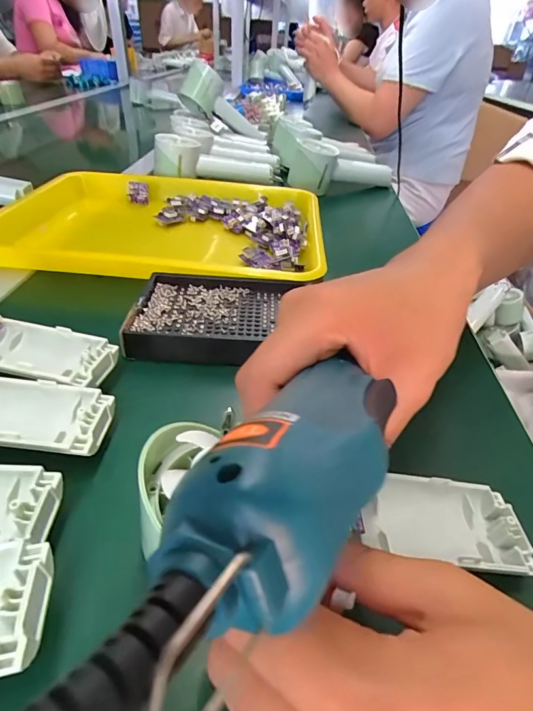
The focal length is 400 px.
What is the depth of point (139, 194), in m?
0.524
